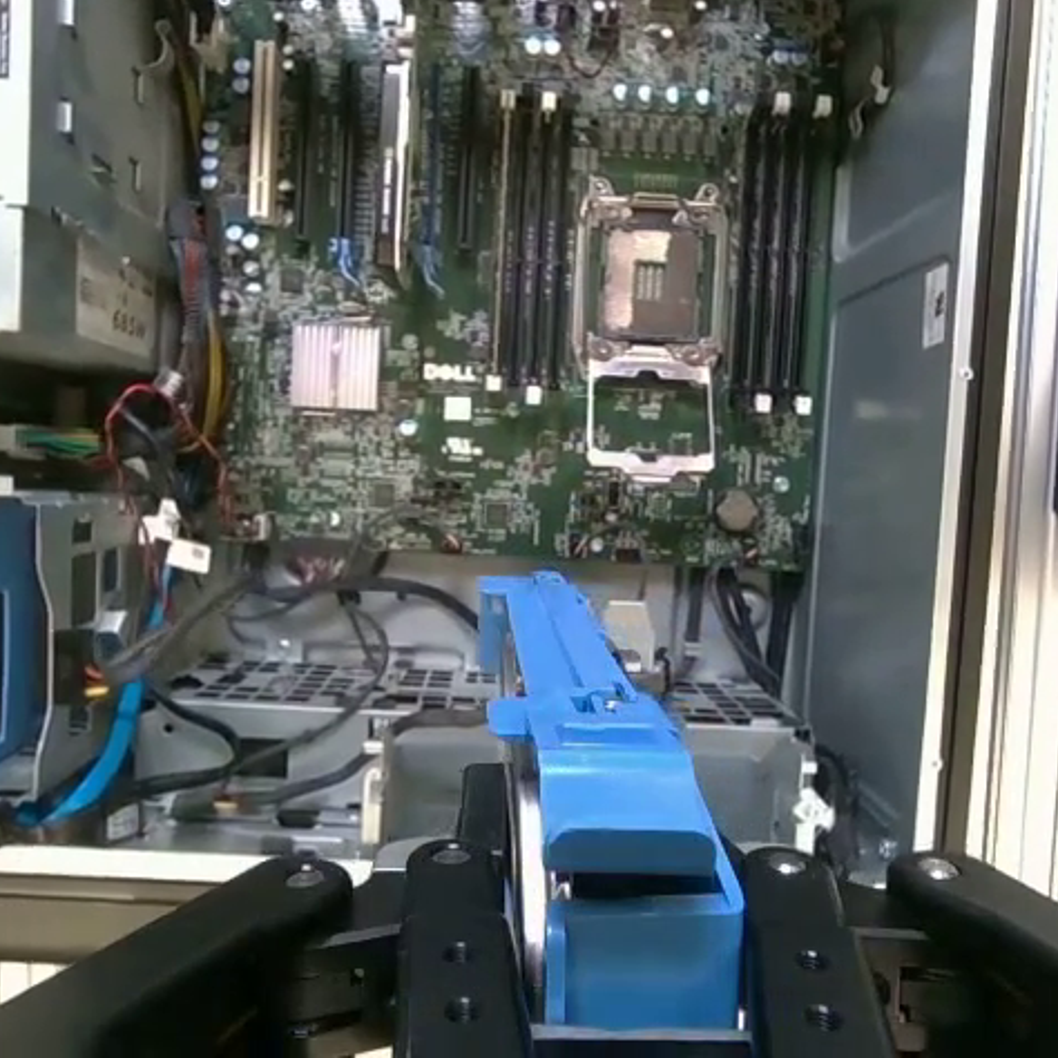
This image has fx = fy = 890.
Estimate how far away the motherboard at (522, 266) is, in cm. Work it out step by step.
Real span ≈ 31.0 cm
Endpoints: (222, 255), (824, 278)
Apparent span = √((824 − 222)² + (278 − 255)²) = 602 px
Depth = focal length × real span ÷ apparent span = 890 × 31.0 ÷ 602 = 45.8 cm
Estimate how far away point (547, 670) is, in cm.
15.0
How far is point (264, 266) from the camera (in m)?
0.455
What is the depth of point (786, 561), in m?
0.472
